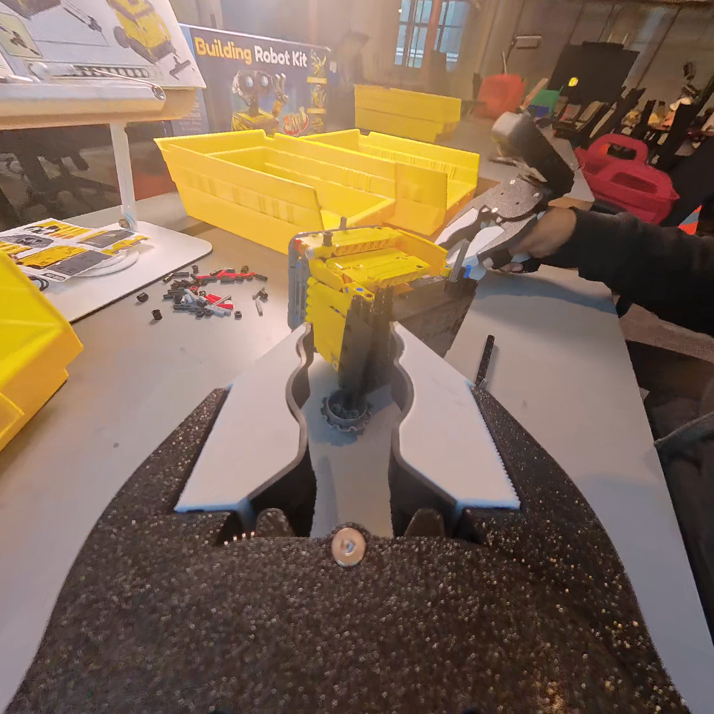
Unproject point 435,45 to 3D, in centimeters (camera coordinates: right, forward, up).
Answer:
(110.6, 423.2, 440.5)

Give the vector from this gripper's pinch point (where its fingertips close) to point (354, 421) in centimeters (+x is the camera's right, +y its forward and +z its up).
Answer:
(-0.2, 6.7, -6.2)

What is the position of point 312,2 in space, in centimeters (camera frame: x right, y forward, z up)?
(-8.1, 54.6, 64.7)

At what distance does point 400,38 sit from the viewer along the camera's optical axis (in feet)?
11.224

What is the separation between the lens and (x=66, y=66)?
9.79 inches

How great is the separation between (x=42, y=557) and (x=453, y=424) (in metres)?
0.226

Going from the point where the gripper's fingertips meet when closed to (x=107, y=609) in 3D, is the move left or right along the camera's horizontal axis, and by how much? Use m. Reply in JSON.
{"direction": "left", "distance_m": 0.040}

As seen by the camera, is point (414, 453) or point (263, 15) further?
point (263, 15)

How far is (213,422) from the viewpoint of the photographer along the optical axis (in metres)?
0.081

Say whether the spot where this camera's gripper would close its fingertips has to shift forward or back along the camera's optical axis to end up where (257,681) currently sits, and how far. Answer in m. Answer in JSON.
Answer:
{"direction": "back", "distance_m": 0.114}

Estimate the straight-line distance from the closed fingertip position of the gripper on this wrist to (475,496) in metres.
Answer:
0.102

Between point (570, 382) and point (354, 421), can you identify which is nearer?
point (354, 421)

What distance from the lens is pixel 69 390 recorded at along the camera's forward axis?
0.234 metres

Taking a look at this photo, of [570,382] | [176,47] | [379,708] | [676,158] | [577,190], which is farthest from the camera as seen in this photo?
[676,158]

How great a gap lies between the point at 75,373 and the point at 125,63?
0.297 m

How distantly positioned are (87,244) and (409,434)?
1.580 feet

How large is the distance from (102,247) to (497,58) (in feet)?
19.304

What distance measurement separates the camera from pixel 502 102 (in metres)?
2.698

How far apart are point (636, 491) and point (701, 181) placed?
1.048m

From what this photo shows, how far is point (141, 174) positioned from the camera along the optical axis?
1904 millimetres

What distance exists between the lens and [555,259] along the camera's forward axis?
0.401 meters

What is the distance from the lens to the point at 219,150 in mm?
500

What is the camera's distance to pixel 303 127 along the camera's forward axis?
0.624 meters

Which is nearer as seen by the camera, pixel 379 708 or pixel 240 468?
pixel 379 708

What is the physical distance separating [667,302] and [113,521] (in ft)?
1.813

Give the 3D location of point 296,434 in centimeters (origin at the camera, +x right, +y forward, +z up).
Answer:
(-1.6, 7.8, -2.0)

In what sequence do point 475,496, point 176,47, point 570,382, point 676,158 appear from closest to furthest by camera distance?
point 475,496, point 570,382, point 176,47, point 676,158
